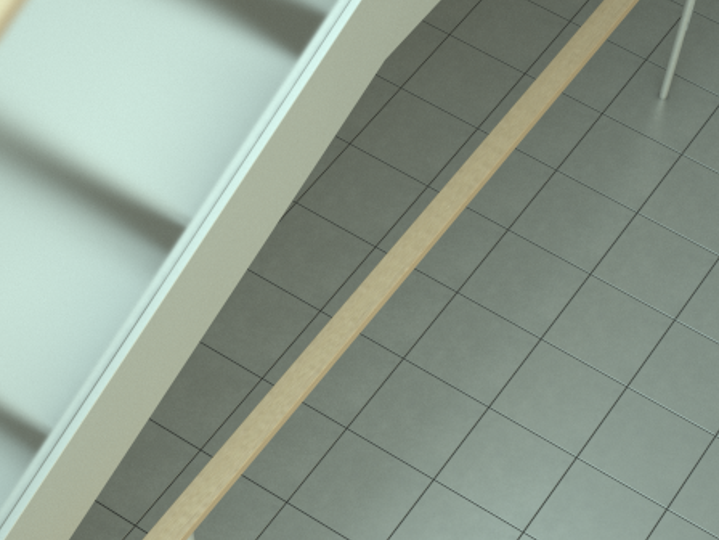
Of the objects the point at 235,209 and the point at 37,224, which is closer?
the point at 37,224

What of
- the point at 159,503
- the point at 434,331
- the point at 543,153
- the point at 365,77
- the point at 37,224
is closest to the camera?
the point at 37,224

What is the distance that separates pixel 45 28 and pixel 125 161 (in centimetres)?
37

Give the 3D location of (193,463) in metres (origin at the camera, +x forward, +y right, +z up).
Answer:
(4.18, -0.51, -0.58)

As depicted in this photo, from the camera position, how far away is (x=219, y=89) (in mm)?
2689

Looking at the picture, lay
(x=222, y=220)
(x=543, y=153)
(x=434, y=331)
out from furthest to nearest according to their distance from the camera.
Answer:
(x=543, y=153) > (x=434, y=331) > (x=222, y=220)

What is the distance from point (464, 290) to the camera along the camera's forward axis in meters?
4.63

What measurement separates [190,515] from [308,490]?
3.48 feet

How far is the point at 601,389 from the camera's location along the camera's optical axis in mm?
4394

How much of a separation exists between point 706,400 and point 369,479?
112 centimetres

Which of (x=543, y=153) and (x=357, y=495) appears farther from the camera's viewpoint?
(x=543, y=153)

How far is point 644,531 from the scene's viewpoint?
4.07m

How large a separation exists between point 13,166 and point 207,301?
792 mm

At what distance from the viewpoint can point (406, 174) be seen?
4945 millimetres

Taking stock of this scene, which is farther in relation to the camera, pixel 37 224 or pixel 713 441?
pixel 713 441

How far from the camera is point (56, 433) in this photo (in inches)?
106

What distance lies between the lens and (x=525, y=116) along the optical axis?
3.91 meters

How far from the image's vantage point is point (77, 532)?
4.02m

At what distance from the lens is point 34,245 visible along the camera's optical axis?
237 cm

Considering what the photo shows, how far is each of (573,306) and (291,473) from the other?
1.12 m

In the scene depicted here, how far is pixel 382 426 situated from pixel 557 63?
1.16m

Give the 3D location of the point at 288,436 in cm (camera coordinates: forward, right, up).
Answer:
(425, -22, -50)

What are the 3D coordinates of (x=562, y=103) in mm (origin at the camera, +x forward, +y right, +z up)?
(5173, 726, 564)
